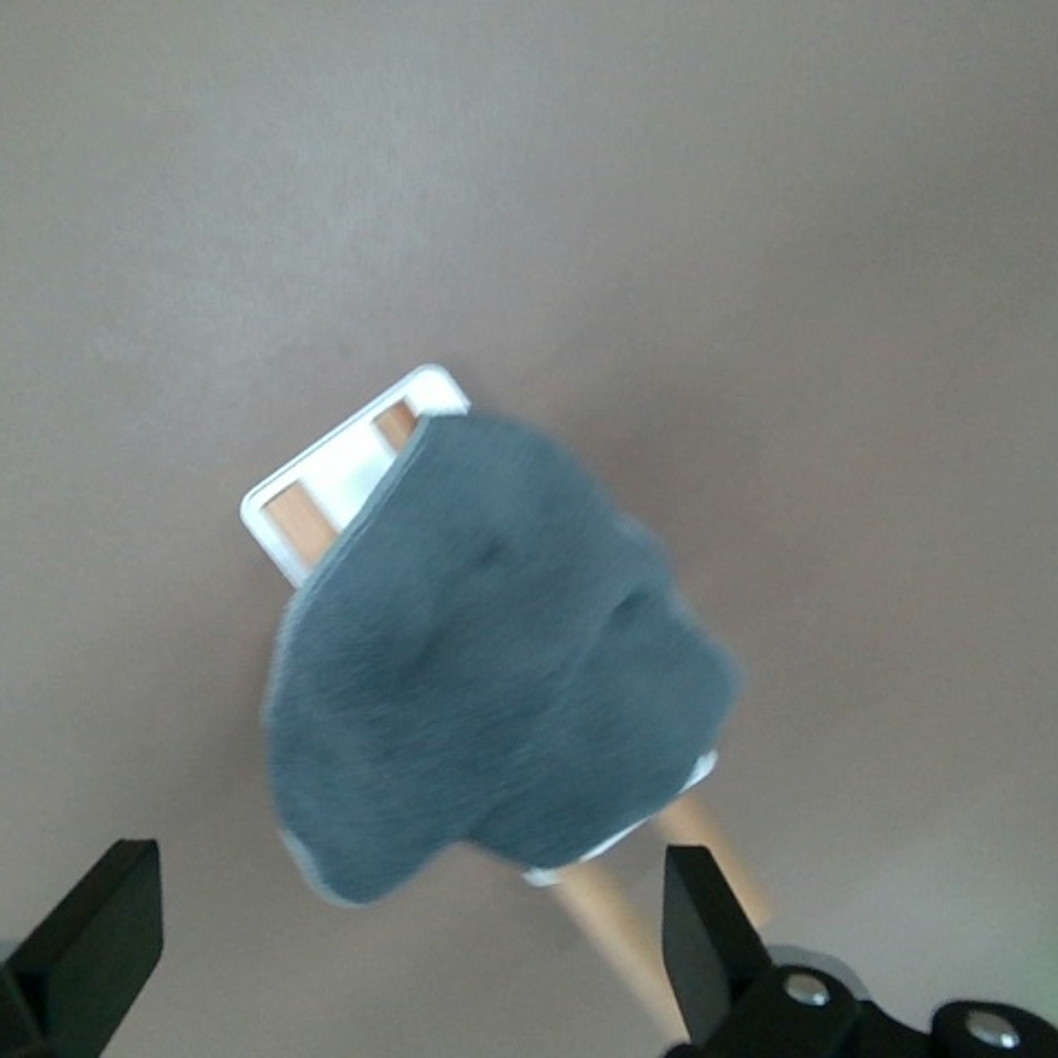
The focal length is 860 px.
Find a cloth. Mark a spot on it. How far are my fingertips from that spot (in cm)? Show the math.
Where the fingertips would meet: pixel (416, 861), depth ≈ 16.4 cm
Cloth: pixel (486, 664), depth ≈ 26.6 cm
Forward = object depth − fingertip depth = 26.6 − 16.4 = 10.2 cm
Right of the fingertips ≈ 1.5 cm
Down from the fingertips ≈ -2.3 cm
Distance = √(forward² + right² + down²) = √(10.2² + 1.5² + (-2.3)²) = 10.6 cm
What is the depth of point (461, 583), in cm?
26.5
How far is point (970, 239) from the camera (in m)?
0.396
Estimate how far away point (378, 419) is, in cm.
36.4
